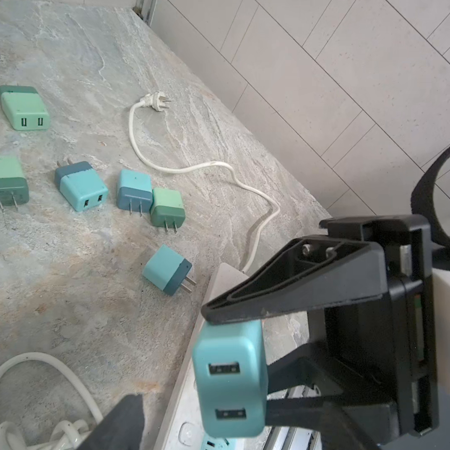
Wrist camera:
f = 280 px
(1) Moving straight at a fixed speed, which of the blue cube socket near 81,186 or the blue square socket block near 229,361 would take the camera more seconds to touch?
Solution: the blue cube socket
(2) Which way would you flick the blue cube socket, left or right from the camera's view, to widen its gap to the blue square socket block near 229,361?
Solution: left
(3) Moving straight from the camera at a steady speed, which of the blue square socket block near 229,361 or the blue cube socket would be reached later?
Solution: the blue cube socket
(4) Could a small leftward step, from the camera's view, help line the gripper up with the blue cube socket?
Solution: yes
